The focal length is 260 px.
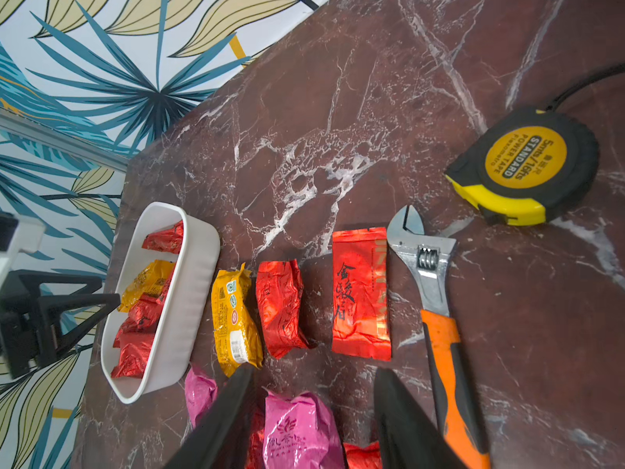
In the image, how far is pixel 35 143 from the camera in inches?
24.67

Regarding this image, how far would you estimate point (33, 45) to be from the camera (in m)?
0.45

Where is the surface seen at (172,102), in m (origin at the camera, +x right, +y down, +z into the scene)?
(-0.308, -0.271, 0.575)

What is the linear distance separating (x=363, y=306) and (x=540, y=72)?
226 mm

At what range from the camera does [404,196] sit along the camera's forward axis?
0.817 feet

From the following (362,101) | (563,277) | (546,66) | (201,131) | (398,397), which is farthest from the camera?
(201,131)

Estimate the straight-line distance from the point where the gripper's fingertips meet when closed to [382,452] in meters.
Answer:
0.03

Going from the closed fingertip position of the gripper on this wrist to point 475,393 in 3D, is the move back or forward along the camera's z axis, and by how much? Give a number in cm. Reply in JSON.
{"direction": "forward", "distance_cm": 9.0}

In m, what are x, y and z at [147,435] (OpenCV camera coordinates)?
(-0.252, 0.286, 0.405)

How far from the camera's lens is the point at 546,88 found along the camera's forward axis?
0.20 m

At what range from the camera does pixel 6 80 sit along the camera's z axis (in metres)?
0.51

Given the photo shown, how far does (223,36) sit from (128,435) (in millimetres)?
644

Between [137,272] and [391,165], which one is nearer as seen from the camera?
[391,165]

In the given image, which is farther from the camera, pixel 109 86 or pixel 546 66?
pixel 109 86

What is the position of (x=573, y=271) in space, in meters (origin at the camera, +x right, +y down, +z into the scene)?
(0.170, 0.022, 0.172)

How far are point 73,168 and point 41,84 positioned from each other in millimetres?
211

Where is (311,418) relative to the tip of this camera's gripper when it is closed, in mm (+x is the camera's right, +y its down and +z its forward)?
(-1, 79, 103)

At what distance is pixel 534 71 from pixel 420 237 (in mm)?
151

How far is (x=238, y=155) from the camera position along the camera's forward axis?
0.42 metres

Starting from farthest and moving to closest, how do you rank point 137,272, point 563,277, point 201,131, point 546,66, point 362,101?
point 201,131 → point 137,272 → point 362,101 → point 546,66 → point 563,277

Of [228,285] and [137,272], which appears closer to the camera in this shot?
[228,285]

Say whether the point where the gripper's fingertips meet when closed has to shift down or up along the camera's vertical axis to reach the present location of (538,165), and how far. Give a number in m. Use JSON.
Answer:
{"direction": "up", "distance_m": 0.090}

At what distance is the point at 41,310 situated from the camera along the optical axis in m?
0.26

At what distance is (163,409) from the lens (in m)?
0.40

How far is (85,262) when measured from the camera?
66.5cm

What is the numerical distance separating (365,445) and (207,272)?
0.27 m

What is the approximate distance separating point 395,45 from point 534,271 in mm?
251
